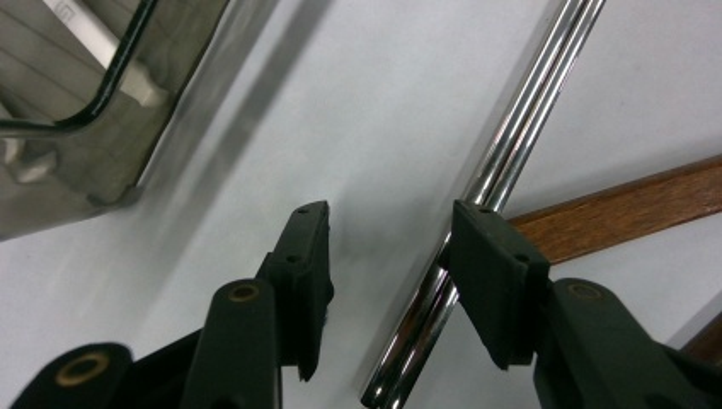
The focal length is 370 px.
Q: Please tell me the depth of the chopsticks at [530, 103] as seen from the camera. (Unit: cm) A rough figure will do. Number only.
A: 11
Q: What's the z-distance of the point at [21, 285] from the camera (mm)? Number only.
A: 127
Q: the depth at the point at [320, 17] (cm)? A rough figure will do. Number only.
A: 11
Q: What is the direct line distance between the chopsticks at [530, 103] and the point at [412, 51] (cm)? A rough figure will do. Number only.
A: 4
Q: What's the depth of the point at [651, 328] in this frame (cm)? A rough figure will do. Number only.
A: 12
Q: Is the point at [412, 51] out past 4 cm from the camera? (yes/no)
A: Yes.
